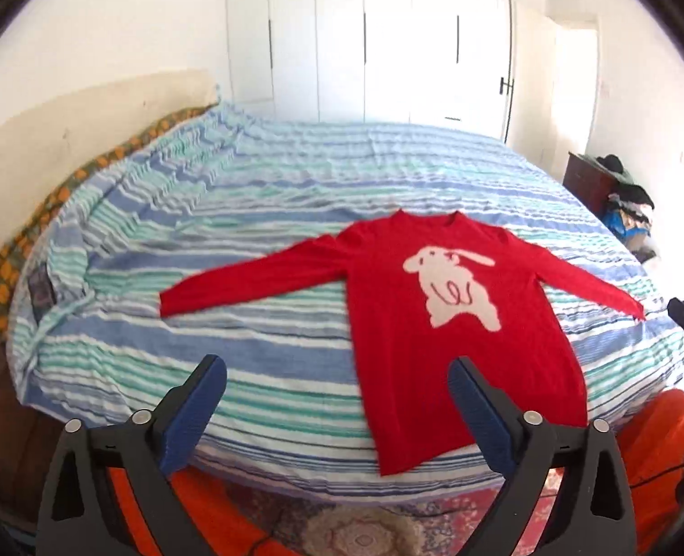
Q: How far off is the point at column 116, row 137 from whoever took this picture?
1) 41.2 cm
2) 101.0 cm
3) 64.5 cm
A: 3
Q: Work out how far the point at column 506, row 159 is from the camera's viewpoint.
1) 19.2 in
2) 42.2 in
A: 2
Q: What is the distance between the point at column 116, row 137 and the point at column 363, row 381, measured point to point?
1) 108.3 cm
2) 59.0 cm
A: 1
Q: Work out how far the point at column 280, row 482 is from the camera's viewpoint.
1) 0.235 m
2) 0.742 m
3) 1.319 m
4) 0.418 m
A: 1
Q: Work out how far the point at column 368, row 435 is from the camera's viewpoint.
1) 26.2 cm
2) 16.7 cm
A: 1
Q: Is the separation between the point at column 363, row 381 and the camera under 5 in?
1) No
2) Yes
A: 1
